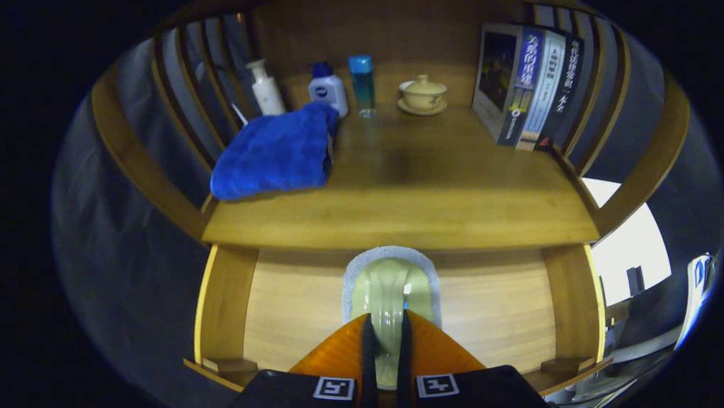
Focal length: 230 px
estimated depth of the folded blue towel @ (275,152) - 29cm
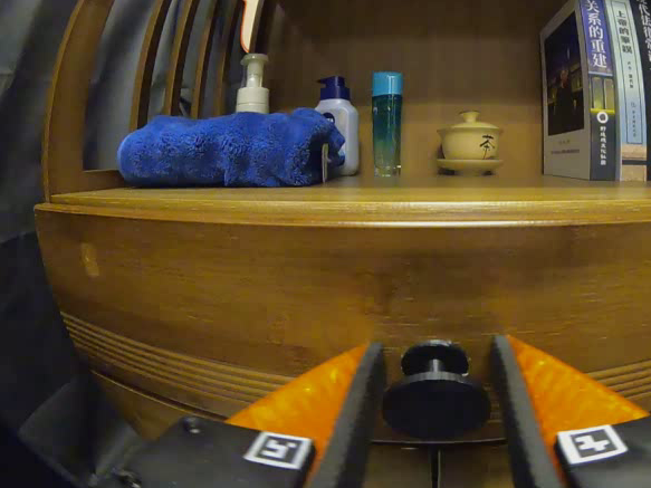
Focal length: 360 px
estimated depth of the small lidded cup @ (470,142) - 40cm
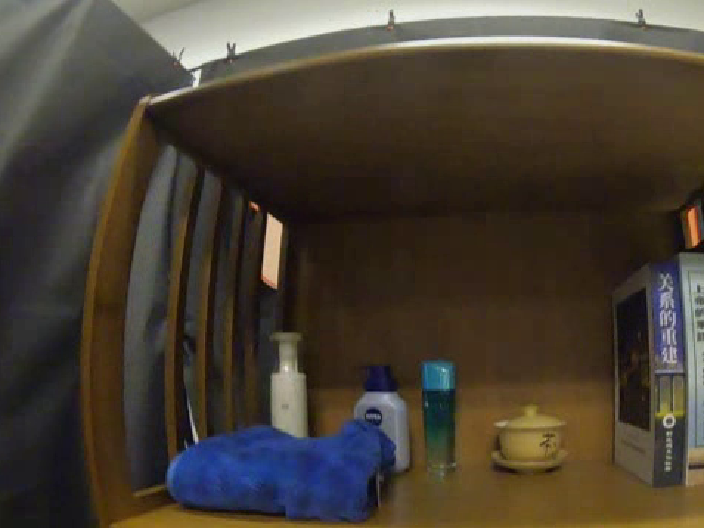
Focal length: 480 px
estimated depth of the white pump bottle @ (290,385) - 59cm
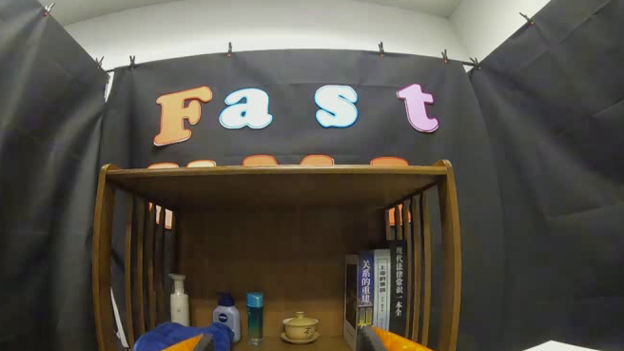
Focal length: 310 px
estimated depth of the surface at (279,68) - 127cm
